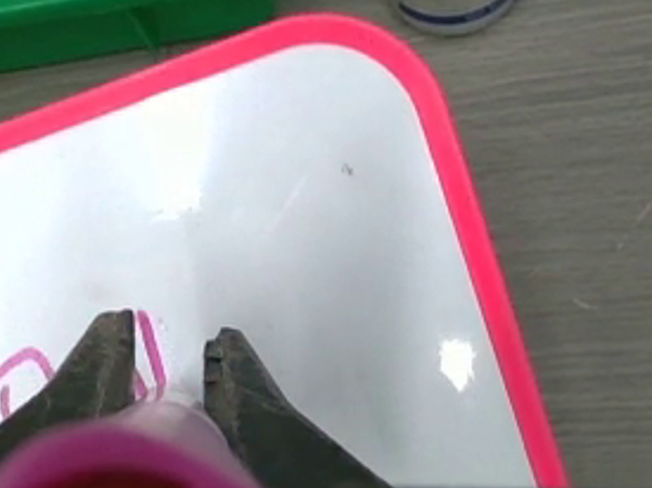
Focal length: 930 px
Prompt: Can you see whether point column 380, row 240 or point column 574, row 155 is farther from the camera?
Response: point column 574, row 155

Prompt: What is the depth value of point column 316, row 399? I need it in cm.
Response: ~17.6 centimetres

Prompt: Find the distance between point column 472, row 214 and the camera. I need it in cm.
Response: ~17.4 centimetres

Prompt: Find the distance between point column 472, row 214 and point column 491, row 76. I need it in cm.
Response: ~20.3 centimetres

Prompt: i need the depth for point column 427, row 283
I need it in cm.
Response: ~17.1 centimetres

